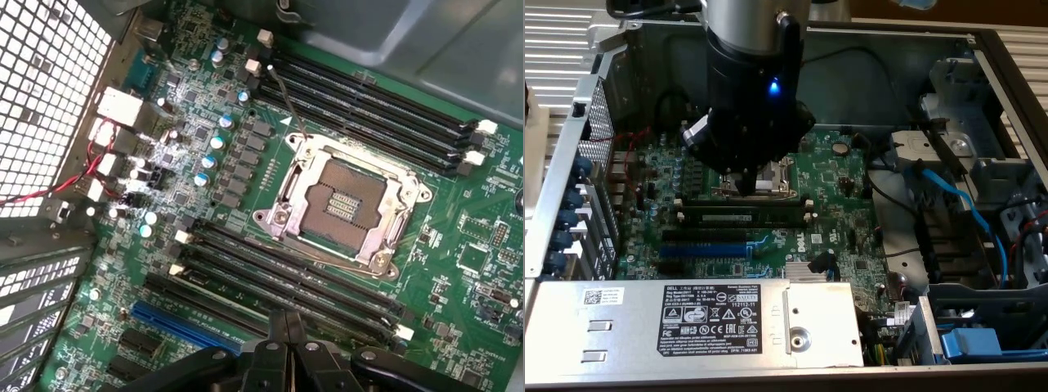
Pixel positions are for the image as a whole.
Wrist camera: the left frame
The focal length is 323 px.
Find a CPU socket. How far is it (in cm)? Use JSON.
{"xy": [344, 199], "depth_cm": 21.3}
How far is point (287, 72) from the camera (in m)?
0.212
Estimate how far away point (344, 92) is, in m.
0.210
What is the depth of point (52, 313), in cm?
20.4
